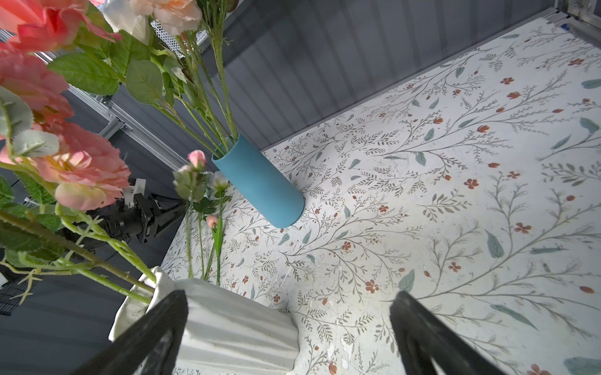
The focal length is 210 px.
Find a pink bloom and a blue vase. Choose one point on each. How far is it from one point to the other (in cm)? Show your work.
Pink bloom: pixel (44, 22), depth ≈ 13.4 cm
Blue vase: pixel (274, 197), depth ≈ 43.0 cm
Gap across the image ≈ 17.5 cm
Depth gap = 43.0 - 13.4 = 29.6 cm
Total distance = √(gap across the image² + depth gap²) = √(17.5² + 29.6²) = 34.4 cm
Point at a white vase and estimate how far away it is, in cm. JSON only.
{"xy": [241, 336], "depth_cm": 25.2}
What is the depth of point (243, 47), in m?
0.570
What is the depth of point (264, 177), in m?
0.408
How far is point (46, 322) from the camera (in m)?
0.555
